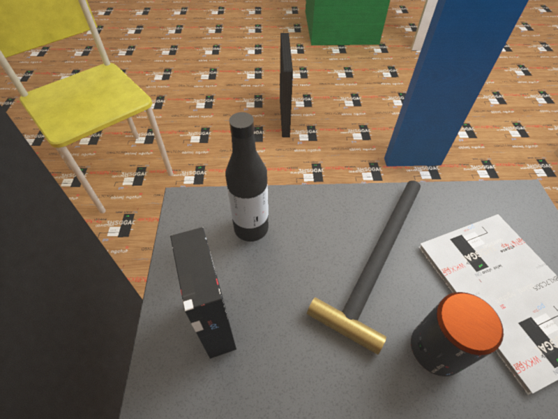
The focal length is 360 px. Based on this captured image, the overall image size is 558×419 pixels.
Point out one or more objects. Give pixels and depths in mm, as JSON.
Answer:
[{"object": "bottle", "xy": [247, 181], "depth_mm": 486}, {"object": "box", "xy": [202, 292], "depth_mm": 361}, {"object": "hammer", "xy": [367, 281], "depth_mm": 532}, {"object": "can", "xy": [457, 334], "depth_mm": 401}]

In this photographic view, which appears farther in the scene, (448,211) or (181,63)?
(181,63)

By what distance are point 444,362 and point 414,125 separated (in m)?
1.492

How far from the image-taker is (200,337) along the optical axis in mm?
416

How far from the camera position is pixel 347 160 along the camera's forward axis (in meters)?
1.980

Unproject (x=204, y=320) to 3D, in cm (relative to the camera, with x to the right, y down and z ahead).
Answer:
(-8.0, 12.0, 38.4)

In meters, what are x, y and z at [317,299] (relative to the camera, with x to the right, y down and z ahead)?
(0.055, 0.130, 0.515)

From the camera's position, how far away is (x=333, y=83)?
2.424 m

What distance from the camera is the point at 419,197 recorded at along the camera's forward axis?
0.664m

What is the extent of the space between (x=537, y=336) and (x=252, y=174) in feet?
1.501

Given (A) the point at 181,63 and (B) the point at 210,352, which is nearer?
(B) the point at 210,352

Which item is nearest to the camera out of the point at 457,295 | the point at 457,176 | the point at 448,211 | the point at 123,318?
the point at 457,295

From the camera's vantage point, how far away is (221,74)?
2.475 metres

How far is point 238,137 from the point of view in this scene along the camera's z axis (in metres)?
0.439

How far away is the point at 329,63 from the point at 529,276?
2328 mm

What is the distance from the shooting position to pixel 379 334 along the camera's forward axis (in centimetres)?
48.7

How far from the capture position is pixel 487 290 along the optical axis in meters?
0.541

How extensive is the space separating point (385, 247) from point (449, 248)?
112mm
